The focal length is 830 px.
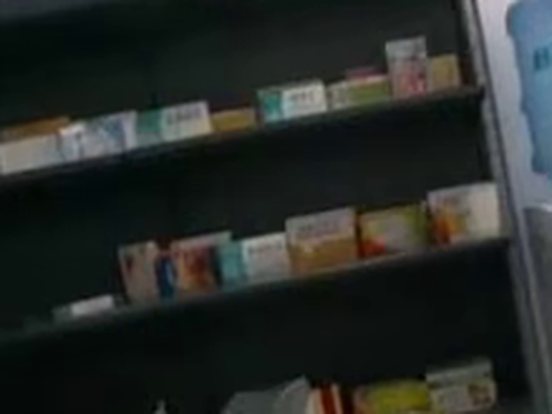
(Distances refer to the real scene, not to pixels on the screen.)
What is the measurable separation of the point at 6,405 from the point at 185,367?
0.411 m

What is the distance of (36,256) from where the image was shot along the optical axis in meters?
2.016

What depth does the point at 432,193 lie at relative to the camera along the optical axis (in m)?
1.787

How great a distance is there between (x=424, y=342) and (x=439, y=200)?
0.365 m

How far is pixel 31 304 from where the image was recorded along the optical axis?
2.028 metres

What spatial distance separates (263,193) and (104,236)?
374 millimetres

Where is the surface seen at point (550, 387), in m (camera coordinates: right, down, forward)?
(0.602, 0.398, 1.751)

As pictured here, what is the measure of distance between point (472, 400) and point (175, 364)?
0.684m

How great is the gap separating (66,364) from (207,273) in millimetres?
389

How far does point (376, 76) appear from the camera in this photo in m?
1.787

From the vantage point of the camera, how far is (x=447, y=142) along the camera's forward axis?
1.886 meters

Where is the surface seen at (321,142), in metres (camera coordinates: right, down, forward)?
(0.109, -0.148, 1.922)

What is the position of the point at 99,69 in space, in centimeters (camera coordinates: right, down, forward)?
(-38.6, -31.0, 197.0)

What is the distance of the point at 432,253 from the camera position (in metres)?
1.665

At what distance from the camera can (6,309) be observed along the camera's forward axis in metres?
2.035

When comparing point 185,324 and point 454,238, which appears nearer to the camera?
point 454,238

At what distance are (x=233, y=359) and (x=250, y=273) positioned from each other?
0.740 ft

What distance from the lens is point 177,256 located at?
193.1 cm

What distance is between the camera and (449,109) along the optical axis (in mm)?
1864

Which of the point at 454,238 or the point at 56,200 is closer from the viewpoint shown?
the point at 454,238
